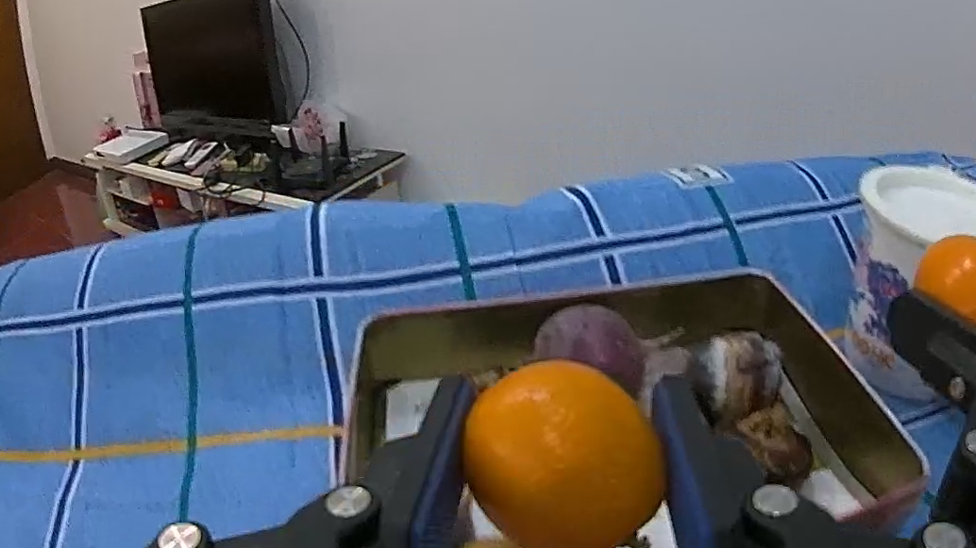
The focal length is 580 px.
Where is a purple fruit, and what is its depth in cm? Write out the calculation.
Pixel: (591, 336)
Opposite edges: (544, 323), (645, 362)
Span in pixels = sqrt((645 - 544)^2 + (362 - 323)^2) = 108 px
True span: about 4.6 cm
Distance = focal length * true span / span in pixels = 580 * 4.6 / 108 = 24.7 cm
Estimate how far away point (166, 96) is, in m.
1.707
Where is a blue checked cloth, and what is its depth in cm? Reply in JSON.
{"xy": [83, 400], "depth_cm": 22.6}
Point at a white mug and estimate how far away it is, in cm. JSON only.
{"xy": [917, 208], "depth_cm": 25.2}
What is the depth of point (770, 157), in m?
1.176
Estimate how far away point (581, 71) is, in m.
1.261
